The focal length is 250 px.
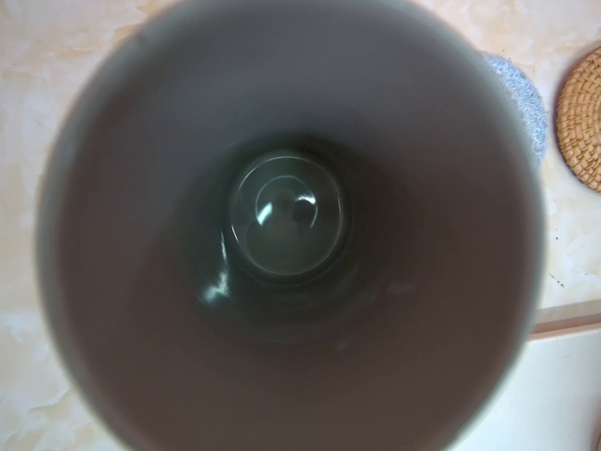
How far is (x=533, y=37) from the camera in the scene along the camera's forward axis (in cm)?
18.3

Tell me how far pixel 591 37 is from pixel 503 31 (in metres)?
0.07

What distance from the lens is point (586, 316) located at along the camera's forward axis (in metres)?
0.19

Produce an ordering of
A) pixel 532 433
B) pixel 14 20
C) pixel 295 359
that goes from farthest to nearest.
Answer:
pixel 532 433 → pixel 14 20 → pixel 295 359

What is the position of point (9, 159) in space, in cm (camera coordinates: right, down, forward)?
(-18.5, -3.9, 16.0)

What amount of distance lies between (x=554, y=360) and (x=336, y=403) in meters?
0.21

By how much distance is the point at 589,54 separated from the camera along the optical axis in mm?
181

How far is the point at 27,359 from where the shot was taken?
161mm

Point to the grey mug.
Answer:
[288,226]

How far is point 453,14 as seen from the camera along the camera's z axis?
0.18 metres

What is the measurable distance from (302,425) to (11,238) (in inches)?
8.31

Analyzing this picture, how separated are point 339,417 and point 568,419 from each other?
9.21 inches

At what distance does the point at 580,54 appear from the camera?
0.611ft

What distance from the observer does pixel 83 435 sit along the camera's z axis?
6.47 inches

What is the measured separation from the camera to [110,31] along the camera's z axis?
6.43 inches

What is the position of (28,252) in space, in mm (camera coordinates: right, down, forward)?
(-173, 16, 161)

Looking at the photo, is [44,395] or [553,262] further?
[553,262]

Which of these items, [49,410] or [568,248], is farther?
[568,248]
